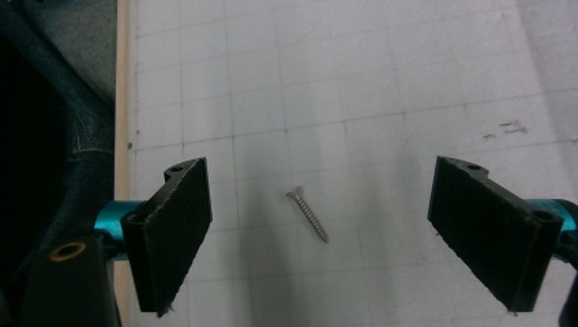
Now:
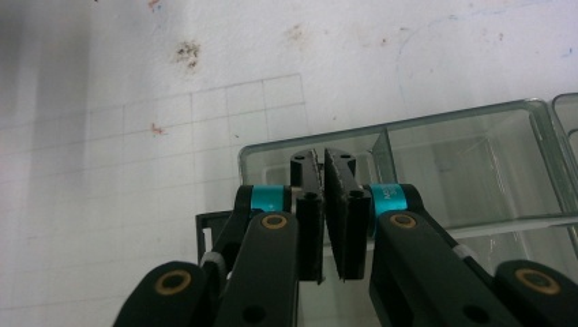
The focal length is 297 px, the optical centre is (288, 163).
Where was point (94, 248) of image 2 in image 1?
out of view
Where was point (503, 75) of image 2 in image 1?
out of view
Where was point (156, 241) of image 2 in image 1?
out of view
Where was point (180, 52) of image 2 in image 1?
out of view
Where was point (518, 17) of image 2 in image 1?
out of view
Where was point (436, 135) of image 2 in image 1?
out of view
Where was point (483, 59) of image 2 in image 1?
out of view
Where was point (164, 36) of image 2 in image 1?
out of view
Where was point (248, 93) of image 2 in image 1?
out of view
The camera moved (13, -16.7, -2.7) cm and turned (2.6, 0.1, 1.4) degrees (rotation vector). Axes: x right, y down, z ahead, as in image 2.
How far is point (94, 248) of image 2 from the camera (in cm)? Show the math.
Same point in image 1: out of view, so can't triangulate
Depth: about 17.6 cm
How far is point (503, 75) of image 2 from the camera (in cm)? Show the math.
Same point in image 1: out of view, so can't triangulate
Depth: about 16.2 cm
